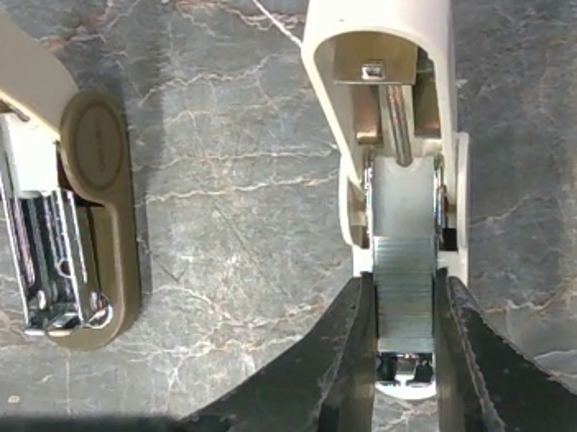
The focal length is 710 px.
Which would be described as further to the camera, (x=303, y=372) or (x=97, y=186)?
(x=97, y=186)

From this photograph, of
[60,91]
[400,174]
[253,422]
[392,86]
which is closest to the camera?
[253,422]

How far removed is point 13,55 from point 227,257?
68 mm

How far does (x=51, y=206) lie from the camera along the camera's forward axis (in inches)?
6.97

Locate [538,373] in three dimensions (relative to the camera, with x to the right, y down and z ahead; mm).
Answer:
(33, 21, 90)

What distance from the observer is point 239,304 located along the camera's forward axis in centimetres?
18.9

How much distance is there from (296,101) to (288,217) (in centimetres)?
2.9

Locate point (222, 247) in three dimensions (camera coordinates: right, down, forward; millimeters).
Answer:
(-16, 8, 187)

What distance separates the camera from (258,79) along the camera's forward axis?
0.579 feet

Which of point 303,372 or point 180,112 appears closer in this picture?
point 303,372

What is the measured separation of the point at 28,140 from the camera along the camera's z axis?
17.3 cm

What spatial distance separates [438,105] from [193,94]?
0.269ft

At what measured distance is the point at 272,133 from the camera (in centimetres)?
17.8

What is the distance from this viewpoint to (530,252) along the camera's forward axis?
16.6 centimetres

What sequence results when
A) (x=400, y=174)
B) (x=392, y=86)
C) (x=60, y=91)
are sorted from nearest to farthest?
(x=392, y=86) < (x=400, y=174) < (x=60, y=91)

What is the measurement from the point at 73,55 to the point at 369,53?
104 millimetres

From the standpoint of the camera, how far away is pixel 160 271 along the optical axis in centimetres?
19.3

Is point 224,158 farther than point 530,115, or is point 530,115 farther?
point 224,158

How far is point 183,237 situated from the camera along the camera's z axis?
189 millimetres

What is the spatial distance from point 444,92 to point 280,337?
0.095 metres

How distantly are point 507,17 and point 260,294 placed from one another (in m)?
0.092

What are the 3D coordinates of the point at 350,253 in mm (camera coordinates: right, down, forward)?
(16, 9, 178)

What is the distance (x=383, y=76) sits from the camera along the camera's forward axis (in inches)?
4.36
